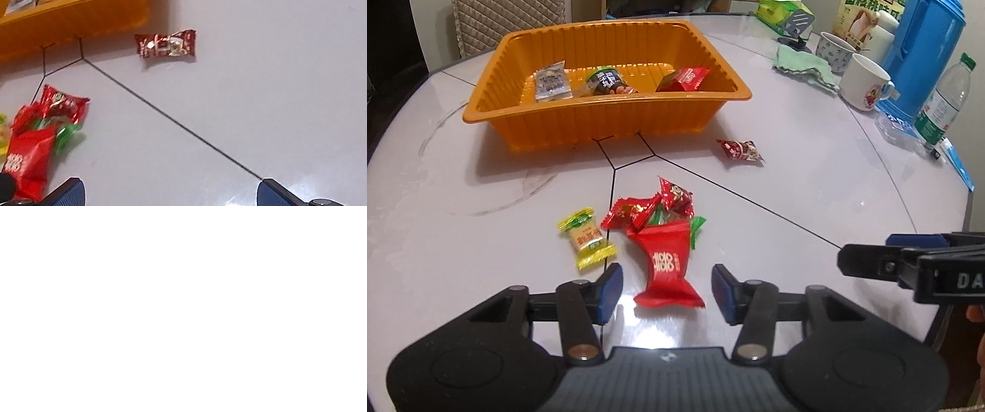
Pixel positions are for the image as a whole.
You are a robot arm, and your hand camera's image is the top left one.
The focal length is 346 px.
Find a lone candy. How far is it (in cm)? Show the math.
Position in the image: (168, 46)
Edge pixels: (136, 49), (194, 44)
Apparent size = sqrt((194 - 136)^2 + (49 - 44)^2) = 58 px
Physical size: about 5.2 cm
Distance = focal length * physical size / apparent size = 346 * 5.2 / 58 = 31.0 cm
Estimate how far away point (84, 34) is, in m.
0.350
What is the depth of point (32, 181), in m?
0.250
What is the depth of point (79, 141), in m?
0.281
